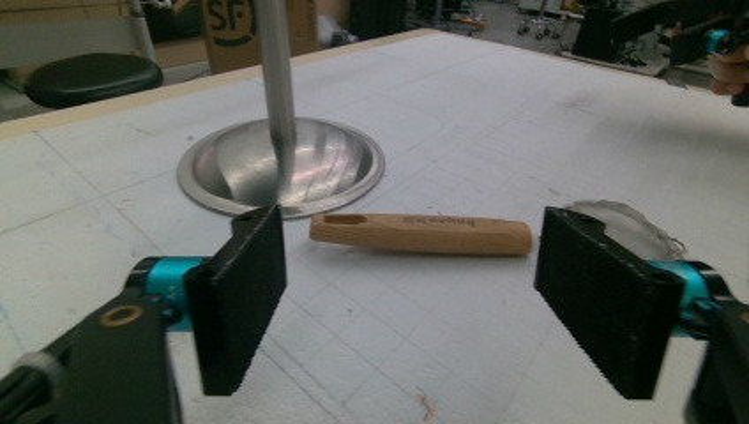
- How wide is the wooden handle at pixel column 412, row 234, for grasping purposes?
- 1.9 centimeters.
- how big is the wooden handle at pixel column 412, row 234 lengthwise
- 12.1 centimeters.
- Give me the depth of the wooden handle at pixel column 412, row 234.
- 20.2 centimeters.
